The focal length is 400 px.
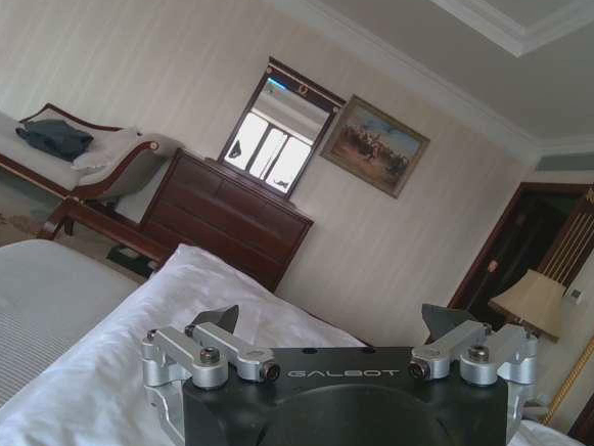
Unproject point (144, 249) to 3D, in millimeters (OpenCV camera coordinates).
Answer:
(-598, 103, 1605)

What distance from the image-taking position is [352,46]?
343.3 centimetres

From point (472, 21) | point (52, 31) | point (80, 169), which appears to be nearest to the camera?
point (472, 21)

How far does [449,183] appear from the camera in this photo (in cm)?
362.9

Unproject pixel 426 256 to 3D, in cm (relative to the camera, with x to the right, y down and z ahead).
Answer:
(120.6, 30.8, 370.0)

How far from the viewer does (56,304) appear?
3.700 feet

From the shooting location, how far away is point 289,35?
3401 millimetres

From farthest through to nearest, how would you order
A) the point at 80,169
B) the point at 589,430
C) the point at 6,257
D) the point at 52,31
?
the point at 52,31, the point at 80,169, the point at 589,430, the point at 6,257

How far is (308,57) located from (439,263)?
2.190 metres

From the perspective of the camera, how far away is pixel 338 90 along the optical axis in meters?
3.479

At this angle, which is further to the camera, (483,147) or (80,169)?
(483,147)

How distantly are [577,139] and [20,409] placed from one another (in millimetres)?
3802

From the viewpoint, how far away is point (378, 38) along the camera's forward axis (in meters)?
3.364

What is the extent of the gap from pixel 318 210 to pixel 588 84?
213.8 cm

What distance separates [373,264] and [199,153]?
5.996ft

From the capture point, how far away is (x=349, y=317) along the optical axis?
3.725 metres

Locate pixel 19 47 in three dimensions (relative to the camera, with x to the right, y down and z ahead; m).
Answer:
(-2.232, -1.415, 3.288)

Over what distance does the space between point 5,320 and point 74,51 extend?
3082 mm

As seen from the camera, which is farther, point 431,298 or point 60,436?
point 431,298

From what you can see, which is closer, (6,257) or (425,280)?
(6,257)

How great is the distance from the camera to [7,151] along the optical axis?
2.683 m

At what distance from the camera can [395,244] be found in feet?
12.043

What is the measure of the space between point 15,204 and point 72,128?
656mm
